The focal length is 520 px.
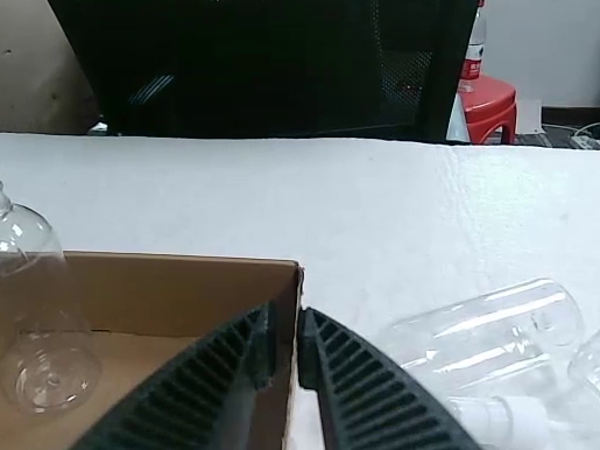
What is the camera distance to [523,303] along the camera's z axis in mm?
289

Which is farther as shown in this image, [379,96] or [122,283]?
[379,96]

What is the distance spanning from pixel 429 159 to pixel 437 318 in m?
0.179

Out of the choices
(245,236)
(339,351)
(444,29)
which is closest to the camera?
(339,351)

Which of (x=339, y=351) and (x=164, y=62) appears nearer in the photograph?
(x=339, y=351)

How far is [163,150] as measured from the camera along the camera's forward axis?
0.446m

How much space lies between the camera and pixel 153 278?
0.247m

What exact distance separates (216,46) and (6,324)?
1.431 feet

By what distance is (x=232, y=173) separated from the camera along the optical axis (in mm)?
414

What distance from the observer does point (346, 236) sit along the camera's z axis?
1.127 ft

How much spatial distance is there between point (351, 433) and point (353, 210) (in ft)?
0.929

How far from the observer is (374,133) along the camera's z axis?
0.641 metres

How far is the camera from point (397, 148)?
438 mm

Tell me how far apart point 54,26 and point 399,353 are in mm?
1387

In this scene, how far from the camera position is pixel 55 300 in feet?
0.708

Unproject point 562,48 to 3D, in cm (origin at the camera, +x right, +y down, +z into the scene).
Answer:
(92.1, -62.0, 185.1)

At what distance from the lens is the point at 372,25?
0.543 metres

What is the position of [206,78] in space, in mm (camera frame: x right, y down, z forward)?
(-106, -167, 612)

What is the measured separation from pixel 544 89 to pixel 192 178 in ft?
6.202

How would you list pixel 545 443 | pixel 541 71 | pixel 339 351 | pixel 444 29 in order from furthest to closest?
pixel 541 71 → pixel 444 29 → pixel 545 443 → pixel 339 351

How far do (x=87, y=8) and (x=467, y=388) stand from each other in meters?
0.542

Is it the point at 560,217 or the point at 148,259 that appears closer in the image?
the point at 148,259

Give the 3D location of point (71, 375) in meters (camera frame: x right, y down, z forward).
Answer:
(-0.106, 0.070, 0.246)
